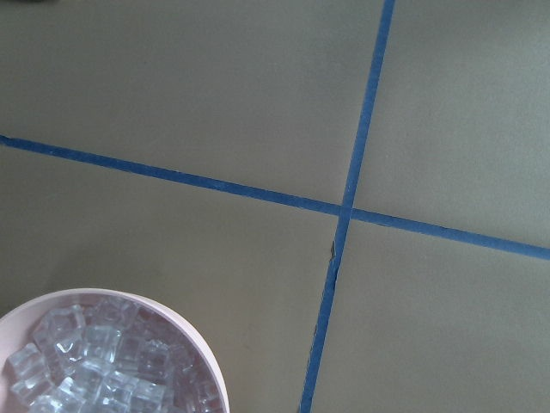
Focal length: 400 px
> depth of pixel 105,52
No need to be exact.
Approximately 391 mm.
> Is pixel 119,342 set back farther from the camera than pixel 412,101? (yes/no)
no
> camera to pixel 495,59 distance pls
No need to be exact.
It's about 371 mm away.
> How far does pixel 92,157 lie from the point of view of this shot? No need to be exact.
Around 384 mm.
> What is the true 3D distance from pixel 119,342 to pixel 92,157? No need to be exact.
About 178 mm apart.
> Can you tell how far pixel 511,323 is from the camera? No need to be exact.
Pixel 511,323 sits about 353 mm away.
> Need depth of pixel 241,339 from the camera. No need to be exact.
It's about 363 mm away.
